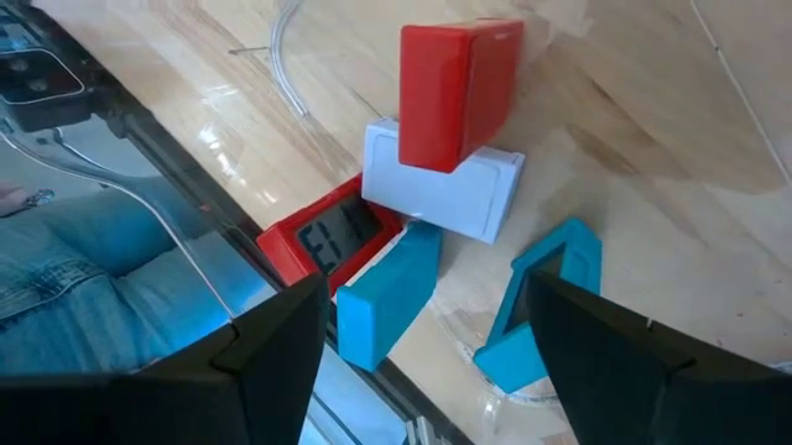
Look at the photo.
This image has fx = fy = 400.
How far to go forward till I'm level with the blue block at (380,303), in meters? Roughly 0.028 meters ahead of the tips.
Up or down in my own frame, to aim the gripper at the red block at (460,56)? To aim directly at the red block at (460,56), the end effector must shift, in its own frame, up.
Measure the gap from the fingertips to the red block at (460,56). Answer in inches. 2.3 inches away.
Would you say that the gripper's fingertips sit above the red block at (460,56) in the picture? No.
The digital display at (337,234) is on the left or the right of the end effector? It's left for the digital display at (337,234).
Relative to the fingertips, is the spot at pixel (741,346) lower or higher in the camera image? In the camera image, the spot at pixel (741,346) appears lower than the fingertips.
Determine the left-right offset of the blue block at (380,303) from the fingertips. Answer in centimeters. For the blue block at (380,303): 1.5 centimeters to the left.
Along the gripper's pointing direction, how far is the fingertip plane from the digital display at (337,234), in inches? 2.5 inches more.
